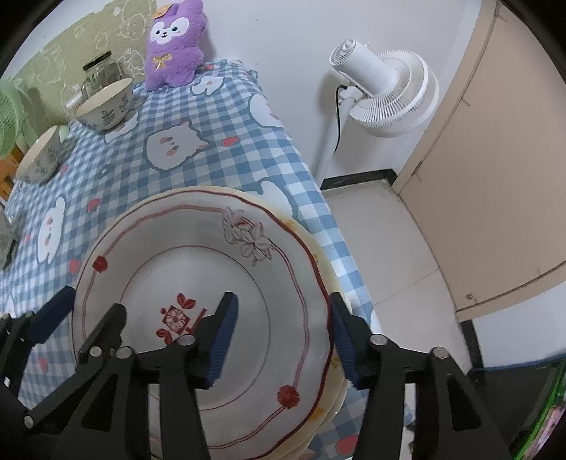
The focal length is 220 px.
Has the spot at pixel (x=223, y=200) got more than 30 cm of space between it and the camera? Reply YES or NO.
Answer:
NO
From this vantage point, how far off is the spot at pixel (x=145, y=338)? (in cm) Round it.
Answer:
Approx. 12 cm
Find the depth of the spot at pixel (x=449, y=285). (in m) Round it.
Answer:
Approx. 0.93 m
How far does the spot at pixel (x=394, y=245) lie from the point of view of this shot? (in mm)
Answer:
Approx. 1037 mm
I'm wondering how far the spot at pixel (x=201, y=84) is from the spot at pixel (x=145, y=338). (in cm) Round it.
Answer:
Approx. 42 cm
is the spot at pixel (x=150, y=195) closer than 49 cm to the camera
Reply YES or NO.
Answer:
YES
